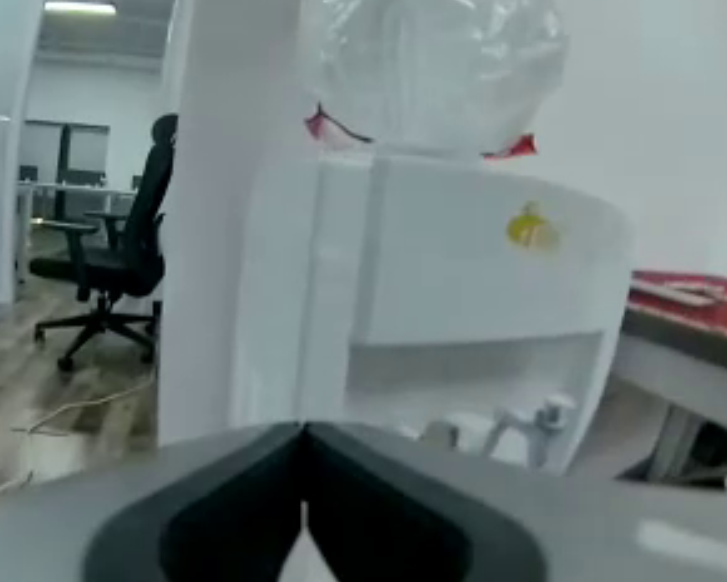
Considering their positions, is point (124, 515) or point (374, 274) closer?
point (124, 515)

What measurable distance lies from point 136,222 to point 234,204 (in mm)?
1343

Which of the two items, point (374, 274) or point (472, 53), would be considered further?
point (472, 53)

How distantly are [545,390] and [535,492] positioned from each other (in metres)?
0.297

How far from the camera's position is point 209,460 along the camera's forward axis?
0.267ft

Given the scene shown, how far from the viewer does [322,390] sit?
0.205 metres

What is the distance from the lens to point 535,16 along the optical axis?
24.0cm

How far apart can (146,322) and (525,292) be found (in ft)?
6.404

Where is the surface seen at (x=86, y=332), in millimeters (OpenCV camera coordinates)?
(-1242, 229, 1444)

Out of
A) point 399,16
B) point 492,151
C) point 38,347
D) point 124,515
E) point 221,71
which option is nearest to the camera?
point 124,515

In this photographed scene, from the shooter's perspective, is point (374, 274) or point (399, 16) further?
point (399, 16)

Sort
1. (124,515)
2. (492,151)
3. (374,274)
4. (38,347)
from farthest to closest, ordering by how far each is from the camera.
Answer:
(38,347) > (492,151) > (374,274) > (124,515)

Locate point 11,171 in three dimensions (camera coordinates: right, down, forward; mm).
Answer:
(-2099, -665, 1587)

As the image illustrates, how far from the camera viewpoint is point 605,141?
0.717 metres

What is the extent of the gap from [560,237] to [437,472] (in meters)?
0.217

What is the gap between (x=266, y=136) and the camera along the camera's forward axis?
43.4 cm

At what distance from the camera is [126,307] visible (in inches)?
72.16

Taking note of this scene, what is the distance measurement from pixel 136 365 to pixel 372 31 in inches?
67.19

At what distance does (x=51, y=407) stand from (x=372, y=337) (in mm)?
1434

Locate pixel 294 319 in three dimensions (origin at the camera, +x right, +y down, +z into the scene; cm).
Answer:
(-3.7, 1.6, 20.4)

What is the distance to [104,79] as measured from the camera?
3660mm

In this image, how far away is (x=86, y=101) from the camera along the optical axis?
11.973 feet

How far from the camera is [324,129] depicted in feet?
1.049
